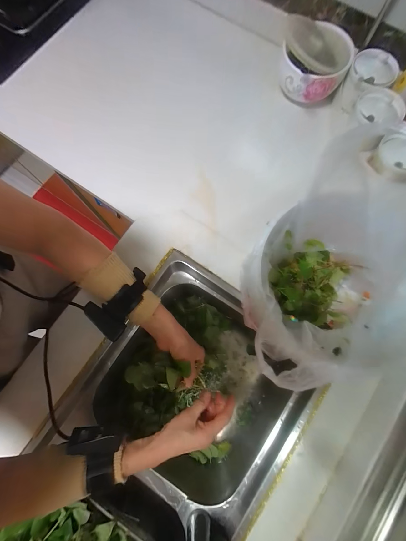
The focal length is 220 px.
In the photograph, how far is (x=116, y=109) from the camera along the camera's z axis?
43.29 inches

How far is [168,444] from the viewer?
311 millimetres

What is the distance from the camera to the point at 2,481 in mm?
232

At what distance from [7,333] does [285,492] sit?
0.579m

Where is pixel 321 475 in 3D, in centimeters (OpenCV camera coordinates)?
(21.6, 38.1, 35.4)

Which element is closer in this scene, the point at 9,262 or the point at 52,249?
the point at 52,249

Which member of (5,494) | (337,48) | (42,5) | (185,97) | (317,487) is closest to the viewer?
(5,494)

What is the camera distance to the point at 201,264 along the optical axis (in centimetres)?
46.0

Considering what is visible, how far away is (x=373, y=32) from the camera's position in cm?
52.4

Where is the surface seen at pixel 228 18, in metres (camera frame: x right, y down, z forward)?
(0.067, -0.670, 0.679)

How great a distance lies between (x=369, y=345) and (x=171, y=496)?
1.456 feet

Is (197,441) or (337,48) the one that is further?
(337,48)

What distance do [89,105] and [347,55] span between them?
1.043 metres

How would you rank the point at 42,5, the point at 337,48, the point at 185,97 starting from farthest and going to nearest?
1. the point at 185,97
2. the point at 42,5
3. the point at 337,48

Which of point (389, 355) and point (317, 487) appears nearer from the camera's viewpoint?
point (389, 355)

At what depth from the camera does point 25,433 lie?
1.338 feet

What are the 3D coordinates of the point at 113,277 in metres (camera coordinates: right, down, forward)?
(-0.137, 0.016, 0.329)

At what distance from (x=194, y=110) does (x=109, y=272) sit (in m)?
1.132

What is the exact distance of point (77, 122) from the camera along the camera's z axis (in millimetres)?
1193

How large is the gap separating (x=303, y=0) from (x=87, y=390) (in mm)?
970

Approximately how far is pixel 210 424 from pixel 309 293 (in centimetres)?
26.2

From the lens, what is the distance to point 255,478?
14.17 inches

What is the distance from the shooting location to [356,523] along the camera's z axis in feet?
0.924
